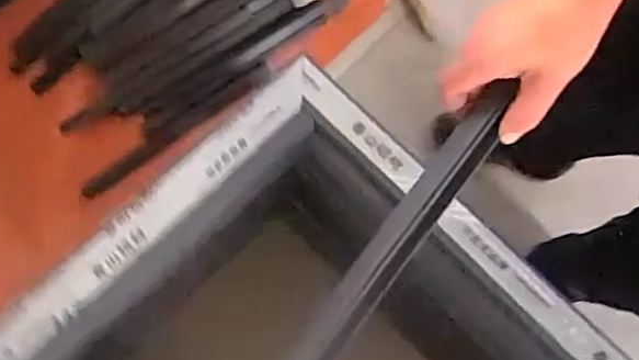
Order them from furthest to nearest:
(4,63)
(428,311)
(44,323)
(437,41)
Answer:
(437,41) > (4,63) > (428,311) > (44,323)

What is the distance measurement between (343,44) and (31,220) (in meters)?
0.73

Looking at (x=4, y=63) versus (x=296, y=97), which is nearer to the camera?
(x=296, y=97)

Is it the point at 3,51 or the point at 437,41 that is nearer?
the point at 3,51

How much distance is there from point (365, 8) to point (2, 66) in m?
0.75

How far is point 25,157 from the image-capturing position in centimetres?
129.6

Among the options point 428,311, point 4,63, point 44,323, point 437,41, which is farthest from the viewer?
point 437,41

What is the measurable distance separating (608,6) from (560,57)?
45 millimetres

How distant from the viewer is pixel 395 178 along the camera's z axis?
0.78 metres

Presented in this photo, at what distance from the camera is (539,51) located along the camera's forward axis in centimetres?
49.1

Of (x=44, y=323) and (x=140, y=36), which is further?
(x=140, y=36)

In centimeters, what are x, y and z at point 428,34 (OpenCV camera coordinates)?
(23.1, -31.1, 145.6)

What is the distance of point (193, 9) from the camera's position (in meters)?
1.37

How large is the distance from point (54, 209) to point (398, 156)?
2.785 feet

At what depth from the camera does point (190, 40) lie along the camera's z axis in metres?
1.36

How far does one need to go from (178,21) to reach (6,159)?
439 millimetres

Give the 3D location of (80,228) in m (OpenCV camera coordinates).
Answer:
(-0.492, 0.101, 1.366)

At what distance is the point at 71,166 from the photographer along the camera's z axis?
1338 mm

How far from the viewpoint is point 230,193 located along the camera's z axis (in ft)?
2.64

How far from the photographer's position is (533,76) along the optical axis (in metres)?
0.49

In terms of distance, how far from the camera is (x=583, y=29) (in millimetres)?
480

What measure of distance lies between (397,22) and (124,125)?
2.003 feet

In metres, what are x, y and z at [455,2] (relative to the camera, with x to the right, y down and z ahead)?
(0.290, -0.379, 1.459)
